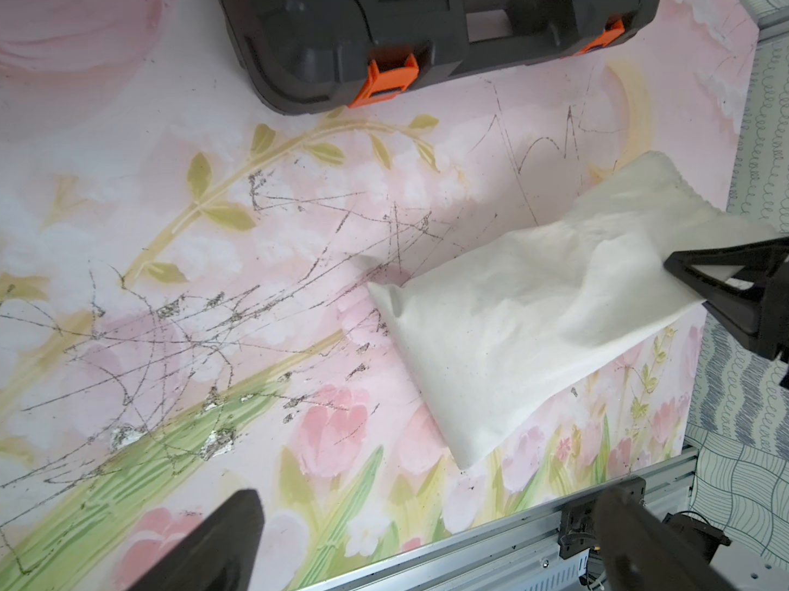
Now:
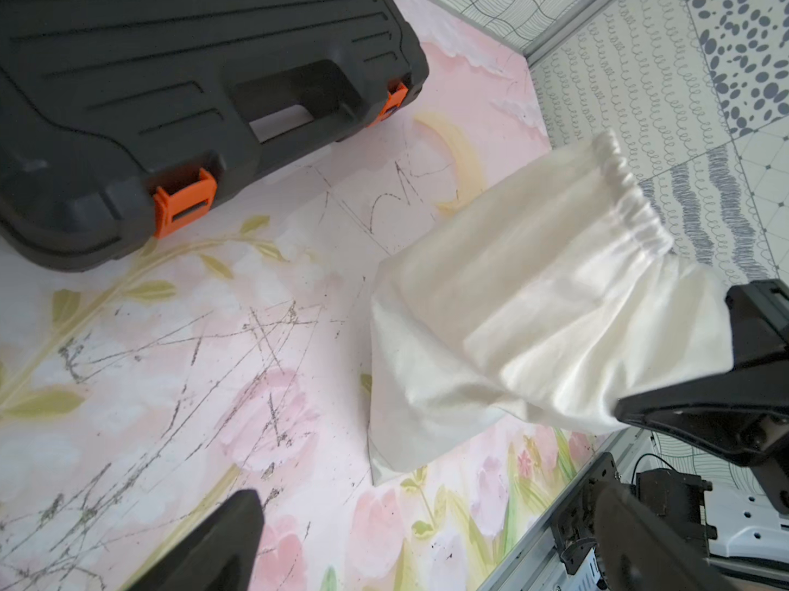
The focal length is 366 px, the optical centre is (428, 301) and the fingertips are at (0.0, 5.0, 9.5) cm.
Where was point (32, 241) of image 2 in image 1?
[267, 75]
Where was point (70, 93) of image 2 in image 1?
out of view
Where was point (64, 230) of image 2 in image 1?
[293, 75]
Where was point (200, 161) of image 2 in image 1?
[414, 46]
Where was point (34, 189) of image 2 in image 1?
[288, 28]
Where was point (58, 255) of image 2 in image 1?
[280, 95]
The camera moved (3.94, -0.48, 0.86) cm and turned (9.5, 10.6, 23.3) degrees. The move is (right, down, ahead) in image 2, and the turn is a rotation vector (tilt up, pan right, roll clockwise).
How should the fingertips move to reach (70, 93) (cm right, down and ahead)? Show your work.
Same point in image 1: out of view, so can't triangulate
Estimated depth: about 17.6 cm
Right of the camera: about -17.3 cm
Down from the camera: about -9.4 cm
From the fingertips = (right, down, depth) - fingertips = (-17.3, -9.4, 17.6) - (0.0, 5.0, 9.5) = (-17.3, -14.4, 8.1) cm
Between the fingers? no
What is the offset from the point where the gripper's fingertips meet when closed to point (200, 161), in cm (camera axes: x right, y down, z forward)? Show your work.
Same point in image 1: (414, 46)
Lens distortion: small, but non-square pixels can throw off triangulation
Estimated depth: about 21.5 cm
Right of the camera: about -13.5 cm
Down from the camera: about -7.7 cm
From the fingertips = (right, down, depth) - fingertips = (-13.5, -7.7, 21.5) - (0.0, 5.0, 9.5) = (-13.5, -12.7, 12.0) cm
Between the fingers? no
